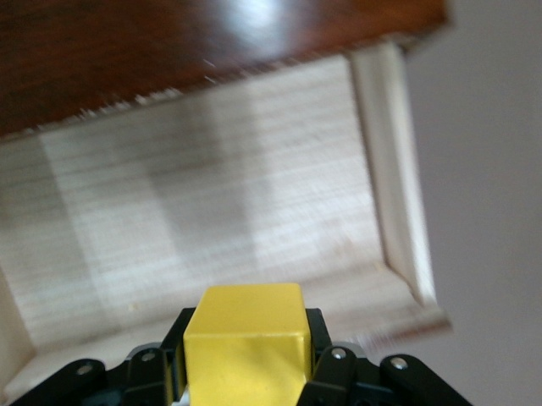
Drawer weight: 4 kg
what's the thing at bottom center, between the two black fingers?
a yellow block
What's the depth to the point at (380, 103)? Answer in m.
Close to 0.224 m.
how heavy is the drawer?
The drawer weighs 4 kg.
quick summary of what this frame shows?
A black gripper is holding a yellow block by an open, empty wooden drawer with a dark brown top surface above it.
